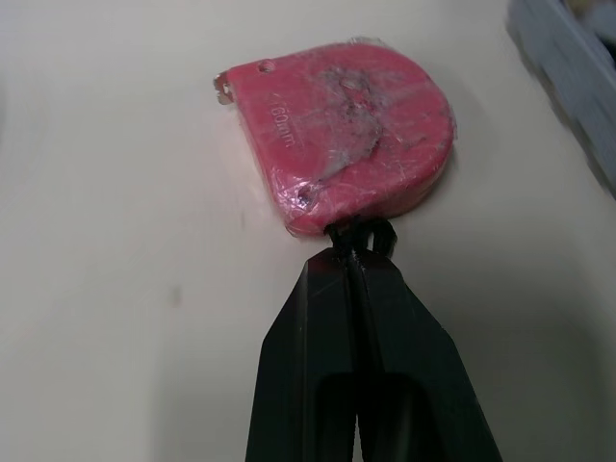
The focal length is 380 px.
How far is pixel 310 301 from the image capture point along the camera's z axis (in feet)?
0.234

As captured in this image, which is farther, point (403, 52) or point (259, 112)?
point (403, 52)

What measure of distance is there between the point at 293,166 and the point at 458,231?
4.6 centimetres

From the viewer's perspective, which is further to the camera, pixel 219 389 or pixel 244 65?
pixel 244 65

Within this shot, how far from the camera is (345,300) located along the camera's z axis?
71 mm

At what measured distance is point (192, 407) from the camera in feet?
0.277

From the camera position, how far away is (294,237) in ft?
0.316

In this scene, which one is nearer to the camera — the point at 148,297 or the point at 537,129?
the point at 148,297

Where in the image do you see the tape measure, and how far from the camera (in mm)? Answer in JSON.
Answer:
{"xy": [346, 126], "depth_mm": 100}

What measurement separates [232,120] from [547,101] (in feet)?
0.331

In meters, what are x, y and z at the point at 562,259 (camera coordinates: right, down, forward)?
(0.068, 0.009, 0.100)

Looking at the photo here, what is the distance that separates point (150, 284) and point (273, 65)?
68 mm

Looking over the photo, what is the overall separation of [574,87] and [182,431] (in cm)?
14.4

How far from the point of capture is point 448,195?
0.331 ft

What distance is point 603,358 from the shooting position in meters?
0.089

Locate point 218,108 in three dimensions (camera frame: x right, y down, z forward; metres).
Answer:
(-0.027, -0.036, 0.115)

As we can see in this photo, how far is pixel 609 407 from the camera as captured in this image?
8.5cm

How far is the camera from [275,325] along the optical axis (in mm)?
72
